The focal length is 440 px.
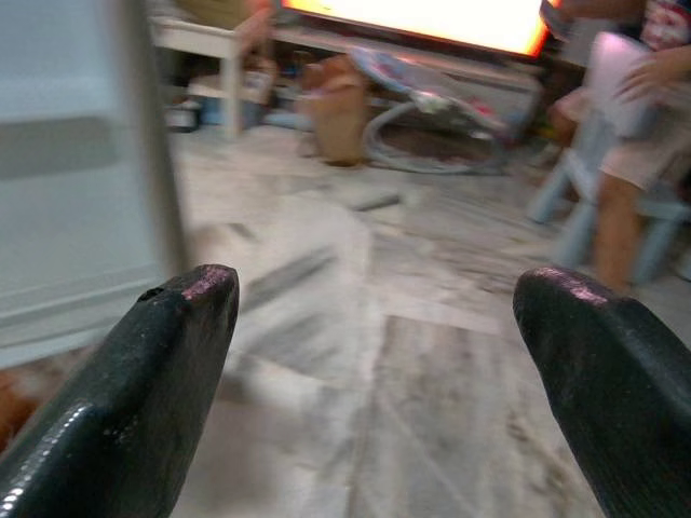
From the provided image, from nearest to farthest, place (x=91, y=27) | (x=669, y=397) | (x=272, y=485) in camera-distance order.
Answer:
(x=669, y=397)
(x=91, y=27)
(x=272, y=485)

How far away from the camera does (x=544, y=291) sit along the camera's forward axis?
0.294 ft

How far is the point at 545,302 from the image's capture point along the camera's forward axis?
0.089 m

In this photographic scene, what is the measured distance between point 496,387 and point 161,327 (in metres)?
1.054

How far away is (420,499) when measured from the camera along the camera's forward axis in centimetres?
81.6

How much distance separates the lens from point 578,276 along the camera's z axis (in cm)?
8.8

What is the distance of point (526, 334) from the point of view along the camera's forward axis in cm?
10.1

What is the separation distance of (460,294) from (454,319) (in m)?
0.105

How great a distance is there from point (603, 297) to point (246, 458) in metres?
0.875

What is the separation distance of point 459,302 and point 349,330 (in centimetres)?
33.1

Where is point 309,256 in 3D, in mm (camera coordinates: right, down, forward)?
(-104, 1, 1253)

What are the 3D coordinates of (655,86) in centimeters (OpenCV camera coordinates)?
(68.9, -37.6, 96.6)

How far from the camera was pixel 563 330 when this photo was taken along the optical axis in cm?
8.3

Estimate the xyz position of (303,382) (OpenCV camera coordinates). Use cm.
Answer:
(-9.1, 27.6, 95.2)

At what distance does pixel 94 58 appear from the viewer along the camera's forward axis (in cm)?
42.4

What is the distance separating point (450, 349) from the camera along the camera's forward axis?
1070 millimetres

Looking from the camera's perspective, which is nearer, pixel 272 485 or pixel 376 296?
pixel 272 485

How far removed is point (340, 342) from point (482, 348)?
35.5 centimetres

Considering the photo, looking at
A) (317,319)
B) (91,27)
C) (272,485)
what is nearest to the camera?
(91,27)

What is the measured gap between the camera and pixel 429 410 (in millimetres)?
942

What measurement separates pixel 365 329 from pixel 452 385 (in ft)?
0.793

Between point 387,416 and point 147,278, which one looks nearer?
point 147,278
